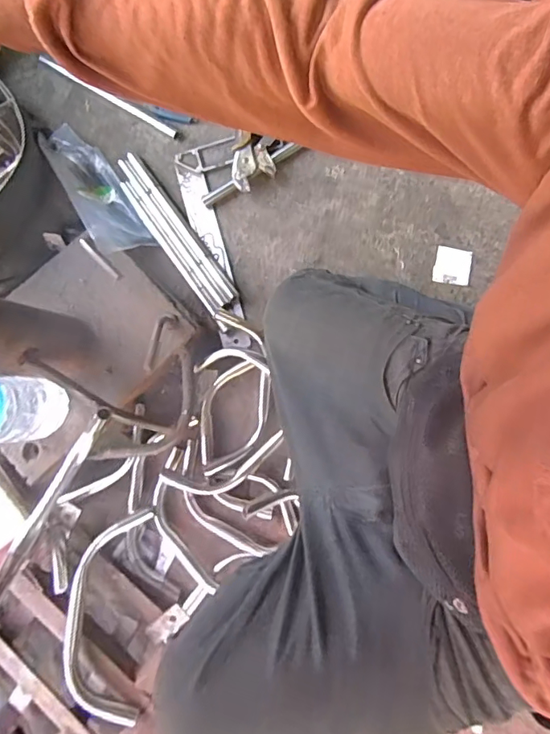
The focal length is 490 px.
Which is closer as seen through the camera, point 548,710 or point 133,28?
point 133,28

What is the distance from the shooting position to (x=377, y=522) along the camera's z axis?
1.764 feet

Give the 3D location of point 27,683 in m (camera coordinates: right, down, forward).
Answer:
(-0.302, 0.371, 0.808)

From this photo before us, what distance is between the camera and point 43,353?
672 mm

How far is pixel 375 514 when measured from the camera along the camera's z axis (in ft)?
1.775

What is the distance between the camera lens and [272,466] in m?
0.809

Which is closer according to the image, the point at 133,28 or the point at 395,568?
the point at 133,28

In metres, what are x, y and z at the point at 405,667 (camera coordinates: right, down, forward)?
(0.117, 0.235, 0.484)

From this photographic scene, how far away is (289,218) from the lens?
78.6 cm

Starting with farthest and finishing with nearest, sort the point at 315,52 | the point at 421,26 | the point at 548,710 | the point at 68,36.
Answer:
the point at 548,710 → the point at 68,36 → the point at 315,52 → the point at 421,26

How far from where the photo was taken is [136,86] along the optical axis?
32.6 centimetres

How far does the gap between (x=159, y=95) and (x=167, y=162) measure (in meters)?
0.507

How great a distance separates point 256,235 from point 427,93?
0.582 meters

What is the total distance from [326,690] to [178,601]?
1.143ft

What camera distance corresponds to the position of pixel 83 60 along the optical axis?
0.305 meters

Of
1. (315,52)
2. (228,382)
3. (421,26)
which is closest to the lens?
(421,26)

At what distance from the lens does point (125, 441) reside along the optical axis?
0.822m

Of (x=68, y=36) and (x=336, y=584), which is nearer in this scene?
(x=68, y=36)

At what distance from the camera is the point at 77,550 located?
2.671 feet

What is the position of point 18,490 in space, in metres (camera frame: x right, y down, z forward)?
(-0.349, 0.144, 0.814)

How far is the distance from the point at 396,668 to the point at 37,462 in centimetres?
53.6

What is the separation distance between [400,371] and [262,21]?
1.329 feet

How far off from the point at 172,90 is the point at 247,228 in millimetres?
473
